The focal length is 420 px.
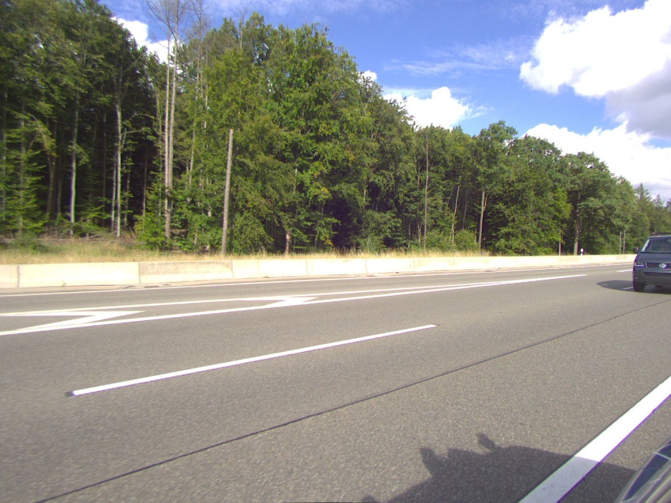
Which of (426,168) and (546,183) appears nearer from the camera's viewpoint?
(426,168)

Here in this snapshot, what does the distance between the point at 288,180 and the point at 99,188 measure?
33198 millimetres

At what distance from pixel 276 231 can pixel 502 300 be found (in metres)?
38.9

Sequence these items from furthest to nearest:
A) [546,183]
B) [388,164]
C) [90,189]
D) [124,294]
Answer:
[546,183] > [388,164] > [90,189] > [124,294]

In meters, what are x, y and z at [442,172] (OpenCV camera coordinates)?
(18.61, -13.24, 72.30)

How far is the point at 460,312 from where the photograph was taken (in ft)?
30.7

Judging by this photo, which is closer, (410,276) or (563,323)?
(563,323)

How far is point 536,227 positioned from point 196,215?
6424 centimetres

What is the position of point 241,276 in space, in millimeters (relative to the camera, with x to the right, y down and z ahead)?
(-3849, 991, 17082)

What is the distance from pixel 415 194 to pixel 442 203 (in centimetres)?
474

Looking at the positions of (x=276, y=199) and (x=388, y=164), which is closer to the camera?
(x=276, y=199)

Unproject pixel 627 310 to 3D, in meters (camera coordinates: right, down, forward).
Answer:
(6.87, 1.34, 9.89)

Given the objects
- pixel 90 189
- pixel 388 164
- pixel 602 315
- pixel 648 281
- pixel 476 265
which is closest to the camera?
pixel 602 315

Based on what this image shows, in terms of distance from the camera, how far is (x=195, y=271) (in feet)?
53.1

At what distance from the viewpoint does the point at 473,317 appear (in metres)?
8.76

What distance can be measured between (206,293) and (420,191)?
6457cm

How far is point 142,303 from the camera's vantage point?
10.1 meters

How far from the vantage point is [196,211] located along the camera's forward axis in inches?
1560

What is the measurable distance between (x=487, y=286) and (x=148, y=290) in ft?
38.8

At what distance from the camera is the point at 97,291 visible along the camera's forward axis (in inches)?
509

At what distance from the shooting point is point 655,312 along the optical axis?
9567mm

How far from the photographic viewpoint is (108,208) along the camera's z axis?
196ft

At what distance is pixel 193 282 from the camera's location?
15.6 meters
